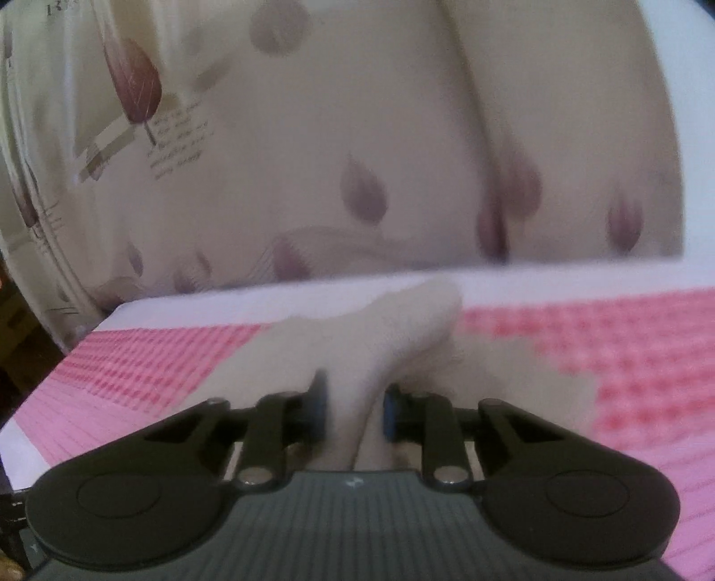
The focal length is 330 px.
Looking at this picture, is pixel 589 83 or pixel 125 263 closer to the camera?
pixel 589 83

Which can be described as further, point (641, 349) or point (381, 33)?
point (381, 33)

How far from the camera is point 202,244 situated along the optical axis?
476mm

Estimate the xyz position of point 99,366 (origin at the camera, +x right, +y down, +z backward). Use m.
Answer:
(-0.429, 0.113, -0.426)

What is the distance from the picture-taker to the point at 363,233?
0.41 metres

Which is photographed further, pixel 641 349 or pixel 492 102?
pixel 492 102

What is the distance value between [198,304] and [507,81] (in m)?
0.52

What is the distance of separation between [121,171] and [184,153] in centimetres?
21.0

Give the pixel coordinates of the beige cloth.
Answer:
[380, 340]

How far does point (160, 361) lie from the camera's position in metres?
0.39

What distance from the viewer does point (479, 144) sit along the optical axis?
30.1 cm

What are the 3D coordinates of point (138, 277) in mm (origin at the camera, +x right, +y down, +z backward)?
(-464, -46, -599)

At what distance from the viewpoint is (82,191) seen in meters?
0.48

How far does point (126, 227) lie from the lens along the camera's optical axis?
52.2 centimetres

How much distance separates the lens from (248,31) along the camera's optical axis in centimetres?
27.9

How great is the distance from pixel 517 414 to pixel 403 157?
1.036ft

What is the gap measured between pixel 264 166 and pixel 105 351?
0.43m

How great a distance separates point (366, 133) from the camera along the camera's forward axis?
0.33m
